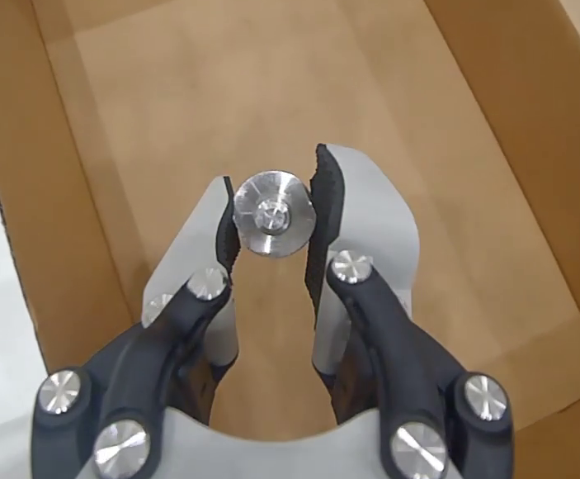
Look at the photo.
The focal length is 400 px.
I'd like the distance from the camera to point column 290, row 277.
19.3 cm
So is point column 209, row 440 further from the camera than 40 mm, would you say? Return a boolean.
true
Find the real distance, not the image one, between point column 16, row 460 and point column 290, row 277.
14.9 cm
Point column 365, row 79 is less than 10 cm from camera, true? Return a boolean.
false
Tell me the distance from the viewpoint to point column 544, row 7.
14.1 cm
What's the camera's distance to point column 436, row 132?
19.8 cm
